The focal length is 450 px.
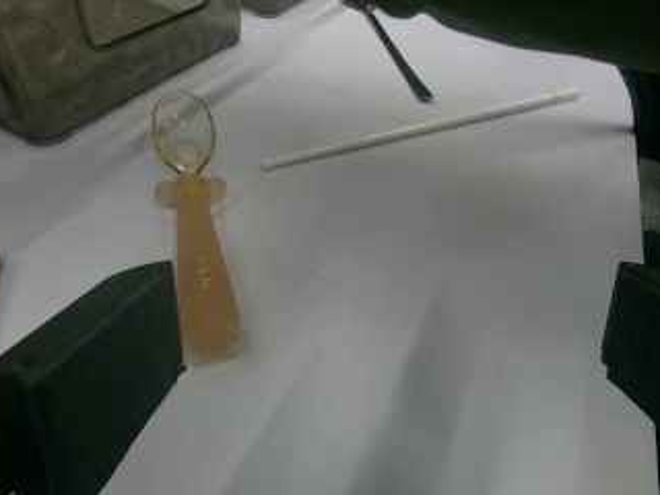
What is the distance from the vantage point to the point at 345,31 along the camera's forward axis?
0.327m

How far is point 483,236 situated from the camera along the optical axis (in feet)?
0.669

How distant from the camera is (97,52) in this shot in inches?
7.84

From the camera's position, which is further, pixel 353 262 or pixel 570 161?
pixel 570 161

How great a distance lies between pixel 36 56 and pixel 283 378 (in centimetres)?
15.5

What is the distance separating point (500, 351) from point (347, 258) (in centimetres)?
6.9

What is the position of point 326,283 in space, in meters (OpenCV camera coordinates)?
(-0.001, 0.014, 0.173)

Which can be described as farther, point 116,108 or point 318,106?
point 318,106

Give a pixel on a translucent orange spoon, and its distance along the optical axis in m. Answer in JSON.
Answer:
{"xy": [199, 238], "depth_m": 0.160}

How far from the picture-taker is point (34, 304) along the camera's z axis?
0.494ft

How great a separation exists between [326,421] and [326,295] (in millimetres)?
47

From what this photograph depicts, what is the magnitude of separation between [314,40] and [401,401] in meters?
0.255

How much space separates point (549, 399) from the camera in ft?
0.504

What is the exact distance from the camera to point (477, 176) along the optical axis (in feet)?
0.767

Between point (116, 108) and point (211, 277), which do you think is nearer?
point (211, 277)

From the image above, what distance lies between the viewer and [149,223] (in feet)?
0.592

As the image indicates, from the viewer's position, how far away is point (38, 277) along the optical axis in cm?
15.8

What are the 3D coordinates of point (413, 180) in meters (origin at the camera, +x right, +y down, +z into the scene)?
(0.042, -0.034, 0.223)
